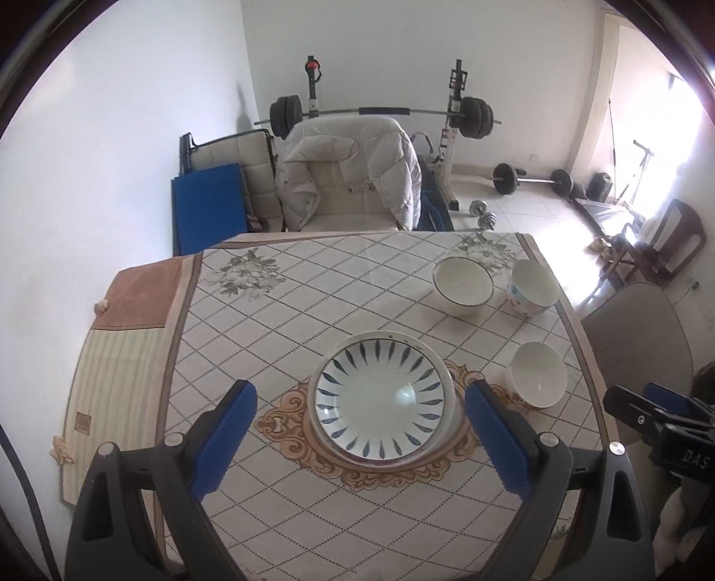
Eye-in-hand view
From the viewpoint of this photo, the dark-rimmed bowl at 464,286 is 47.5 centimetres away.
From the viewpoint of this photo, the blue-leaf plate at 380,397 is 38.4 centimetres away.
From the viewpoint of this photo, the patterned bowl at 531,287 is 46.5 centimetres away.
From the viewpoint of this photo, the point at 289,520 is 29.2 centimetres away.
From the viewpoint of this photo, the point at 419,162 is 191.4 centimetres away.
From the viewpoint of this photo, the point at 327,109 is 170.2 centimetres away.
